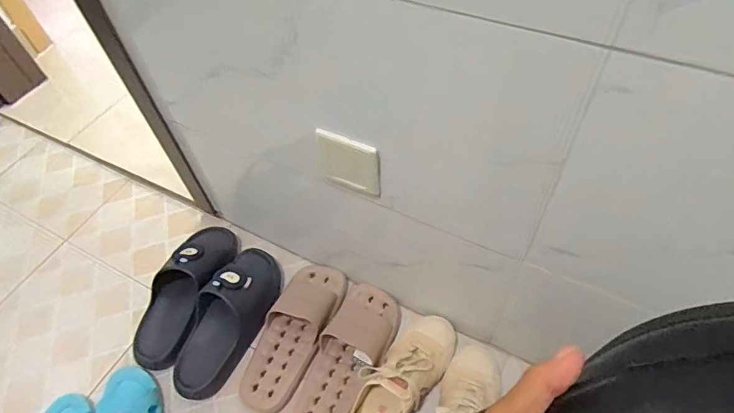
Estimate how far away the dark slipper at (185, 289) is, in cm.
84.0
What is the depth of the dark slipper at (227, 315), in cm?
80.6
